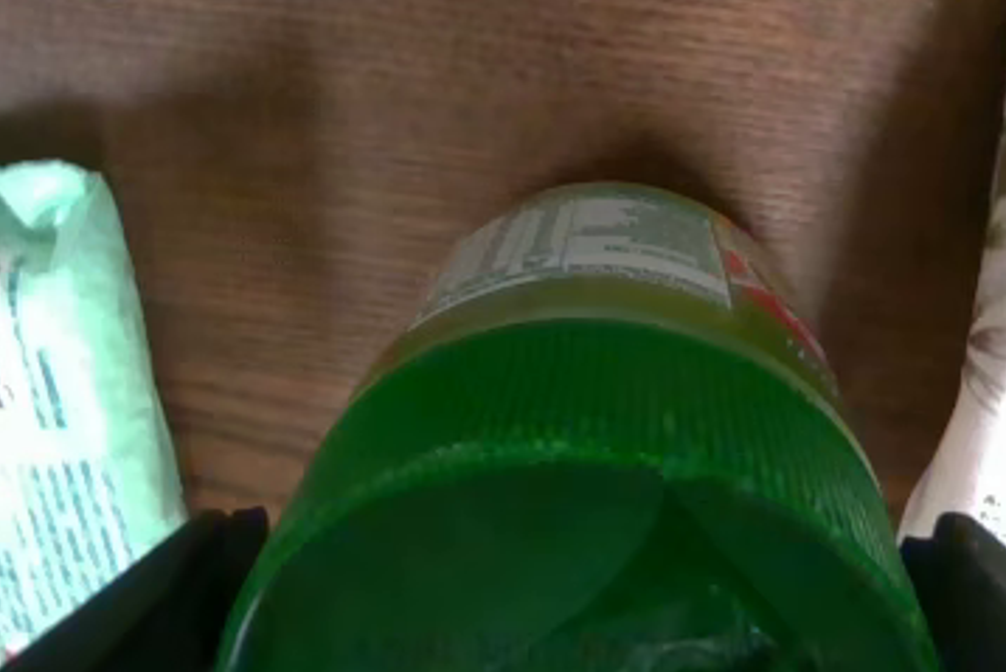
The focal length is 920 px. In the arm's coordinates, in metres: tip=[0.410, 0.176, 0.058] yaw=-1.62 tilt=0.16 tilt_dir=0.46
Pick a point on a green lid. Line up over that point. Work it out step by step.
Green lid: at (583, 552)
Going straight down, the gripper lands at: (563, 571)
Error right in the picture ≈ 0.003 m
Error up in the picture ≈ 0.016 m
Picture right, in the arm's axes = (cos(yaw), sin(yaw)) = (cos(-1.62), sin(-1.62)) = (-0.049, -0.999)
Picture up, in the arm's axes = (-sin(yaw), cos(yaw)) = (0.999, -0.049)
Move = error right × picture right + error up × picture up = 0.003 × (-0.049, -0.999) + 0.016 × (0.999, -0.049) = (0.016, -0.004) m
New position = tip + move = (0.410, 0.176) + (0.016, -0.004) = (0.426, 0.172) m
Length of the move = √(0.016² + (-0.004)²) = 0.016 m
Lined up before moving (within 0.02 m)? 0.016 < 0.02, so yes
